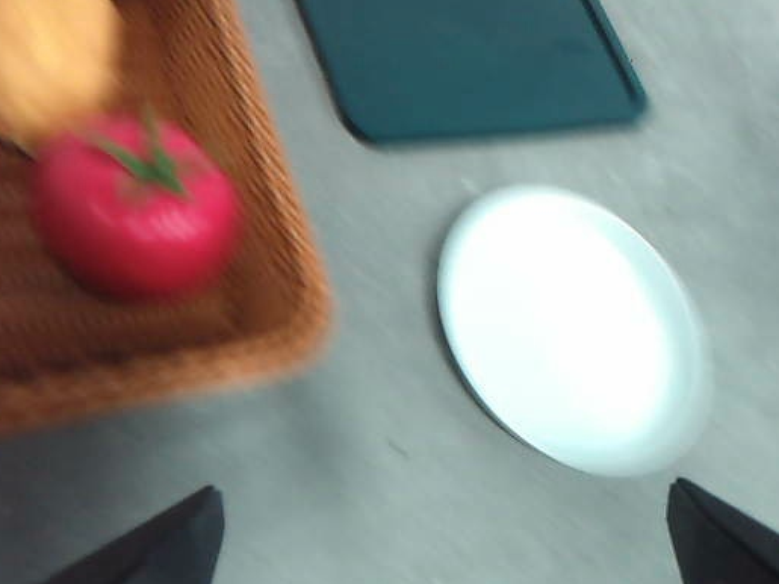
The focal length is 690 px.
To reach the shallow white plate at <574, 329>, which way would the basket at <49, 351> need to slide across the image, right or left?
right
To place the tomato at <136, 211> at the shallow white plate at <574, 329>, which direction across the image would it travel, left or right?
right
Against the shallow white plate at <574, 329>, is the tomato at <136, 211> farther from or nearer to the camera? Reply farther or closer.
closer
Within the camera frame, is the basket at <49, 351> situated up or down from the tomato at <136, 211>?
down
Vertically in the image, from the tomato at <136, 211> to the shallow white plate at <574, 329>: up or down?
down
